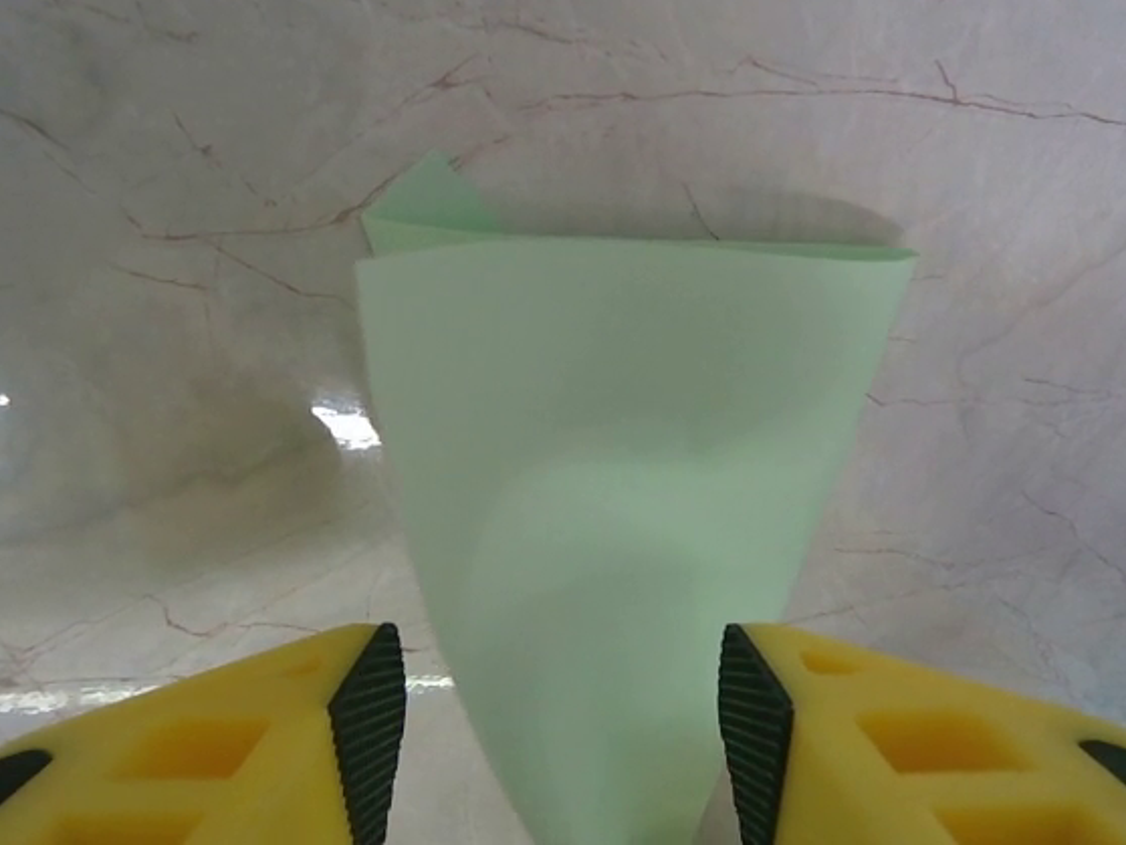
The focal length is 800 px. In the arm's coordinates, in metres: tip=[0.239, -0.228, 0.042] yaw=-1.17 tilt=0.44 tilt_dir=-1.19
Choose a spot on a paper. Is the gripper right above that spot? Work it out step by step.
Paper: pixel (616, 420)
Going straight down, the gripper lands at: (482, 537)
Gap right in the image ≈ 0.020 m
Gap up in the image ≈ 0.016 m
Image right, in the arm's axes = (cos(yaw), sin(yaw)) = (cos(-1.17), sin(-1.17)) = (0.390, -0.921)
Image up, in the arm's axes = (-sin(yaw), cos(yaw)) = (0.921, 0.390)
Move = gap right × image right + gap up × image up = 0.020 × (0.390, -0.921) + 0.016 × (0.921, 0.390) = (0.023, -0.012) m
New position = tip + move = (0.239, -0.228) + (0.023, -0.012) = (0.262, -0.240) m
Length of the move = √(0.023² + (-0.012)²) = 0.026 m
Lined up (within 0.02 m)? 0.026 ≥ 0.02, so no
